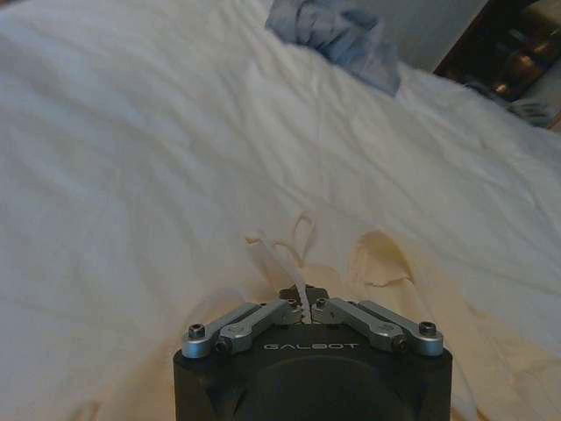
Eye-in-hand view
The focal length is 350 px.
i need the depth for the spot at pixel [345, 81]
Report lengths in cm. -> around 80.3 centimeters
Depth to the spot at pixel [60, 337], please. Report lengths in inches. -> around 7.5 inches
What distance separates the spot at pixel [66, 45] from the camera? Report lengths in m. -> around 0.386 meters
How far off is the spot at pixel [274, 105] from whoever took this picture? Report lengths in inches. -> around 20.4 inches
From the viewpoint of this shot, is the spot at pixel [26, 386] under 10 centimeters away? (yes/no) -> no
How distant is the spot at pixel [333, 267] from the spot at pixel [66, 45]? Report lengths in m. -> around 0.383 meters
